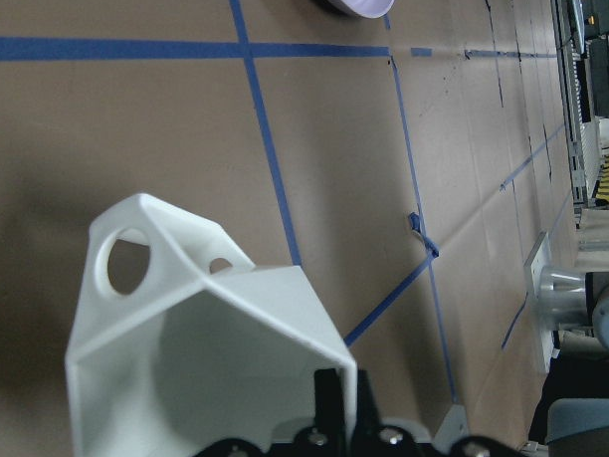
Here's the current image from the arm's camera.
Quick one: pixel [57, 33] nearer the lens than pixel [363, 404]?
No
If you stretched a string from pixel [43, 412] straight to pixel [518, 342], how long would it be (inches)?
Roughly 34 inches in a straight line.
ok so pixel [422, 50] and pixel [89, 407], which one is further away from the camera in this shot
pixel [422, 50]
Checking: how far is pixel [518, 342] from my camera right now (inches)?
Roughly 35 inches.
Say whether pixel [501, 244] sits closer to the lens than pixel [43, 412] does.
No
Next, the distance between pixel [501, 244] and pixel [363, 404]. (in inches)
Best guess: 30 inches.
